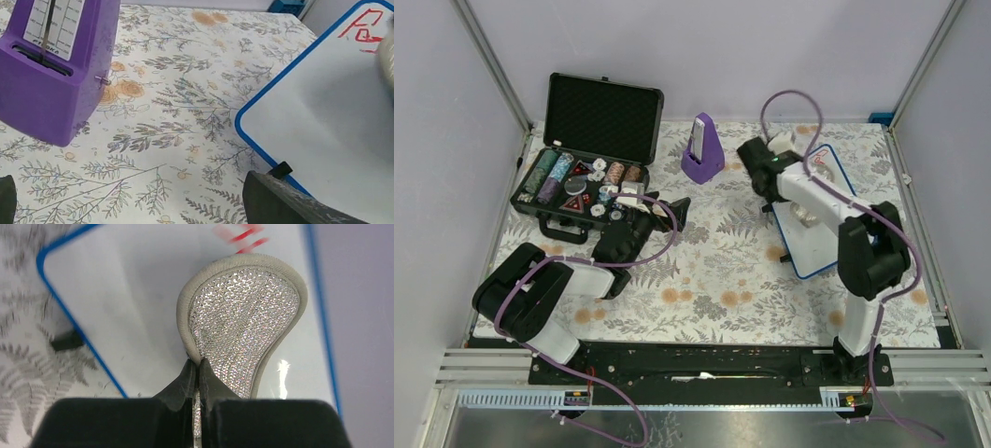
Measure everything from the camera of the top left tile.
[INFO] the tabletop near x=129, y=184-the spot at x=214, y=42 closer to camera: The tabletop near x=129, y=184
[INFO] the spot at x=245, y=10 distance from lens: 0.81 meters
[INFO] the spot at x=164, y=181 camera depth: 0.37 meters
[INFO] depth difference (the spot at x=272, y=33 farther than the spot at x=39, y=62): 0.40 meters
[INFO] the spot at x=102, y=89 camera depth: 0.40 meters
